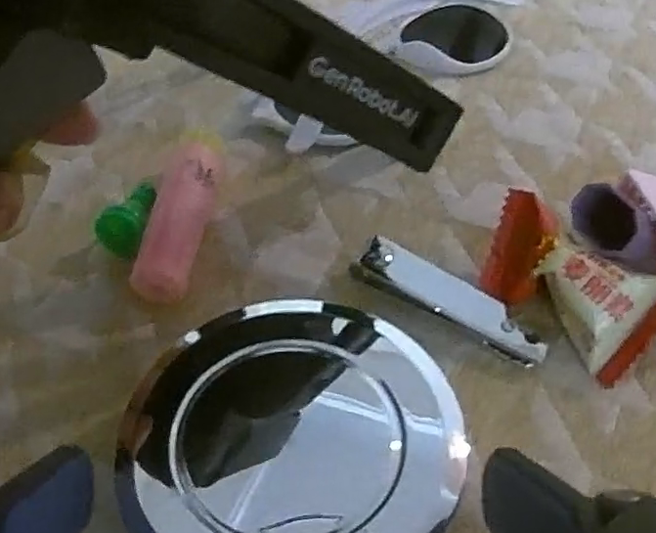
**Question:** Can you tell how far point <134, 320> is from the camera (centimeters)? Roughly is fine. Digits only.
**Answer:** 20

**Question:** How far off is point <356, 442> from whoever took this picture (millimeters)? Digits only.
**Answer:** 145

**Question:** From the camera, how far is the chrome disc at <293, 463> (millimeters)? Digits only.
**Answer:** 143

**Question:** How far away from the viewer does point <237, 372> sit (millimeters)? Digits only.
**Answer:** 158

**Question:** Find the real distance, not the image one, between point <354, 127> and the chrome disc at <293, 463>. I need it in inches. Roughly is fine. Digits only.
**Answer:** 3

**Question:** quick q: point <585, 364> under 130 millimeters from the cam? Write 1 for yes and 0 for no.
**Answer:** 0

